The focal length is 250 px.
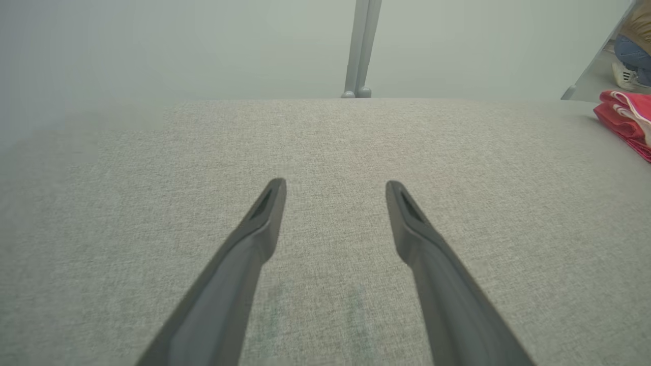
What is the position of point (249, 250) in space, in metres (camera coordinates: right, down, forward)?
(-0.022, 0.022, 0.072)

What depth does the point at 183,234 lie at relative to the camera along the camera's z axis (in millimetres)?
172

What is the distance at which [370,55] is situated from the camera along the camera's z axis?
613mm

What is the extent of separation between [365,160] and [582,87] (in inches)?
46.20

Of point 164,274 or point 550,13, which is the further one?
point 550,13

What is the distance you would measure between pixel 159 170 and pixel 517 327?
0.946 ft

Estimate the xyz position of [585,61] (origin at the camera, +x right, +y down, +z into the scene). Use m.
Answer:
(0.928, -0.402, 0.818)

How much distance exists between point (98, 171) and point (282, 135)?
166 mm

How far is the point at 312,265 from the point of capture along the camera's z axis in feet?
0.54

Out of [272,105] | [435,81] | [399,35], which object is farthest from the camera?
[435,81]

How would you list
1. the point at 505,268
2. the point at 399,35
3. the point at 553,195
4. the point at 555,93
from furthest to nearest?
the point at 555,93 → the point at 399,35 → the point at 553,195 → the point at 505,268

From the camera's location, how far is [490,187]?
0.23m

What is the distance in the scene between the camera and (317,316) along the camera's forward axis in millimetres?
142

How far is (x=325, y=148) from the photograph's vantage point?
252 millimetres

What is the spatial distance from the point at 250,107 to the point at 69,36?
0.41 metres

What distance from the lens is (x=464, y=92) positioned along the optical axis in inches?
30.01

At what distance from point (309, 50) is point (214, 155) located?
0.43m

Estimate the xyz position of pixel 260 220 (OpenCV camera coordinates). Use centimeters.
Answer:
(-2.0, 1.5, 8.0)

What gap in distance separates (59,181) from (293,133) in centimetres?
20.9

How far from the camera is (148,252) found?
6.32 inches

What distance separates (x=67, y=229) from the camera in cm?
16.9

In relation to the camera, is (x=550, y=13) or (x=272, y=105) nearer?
(x=272, y=105)

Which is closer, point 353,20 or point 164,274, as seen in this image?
point 164,274
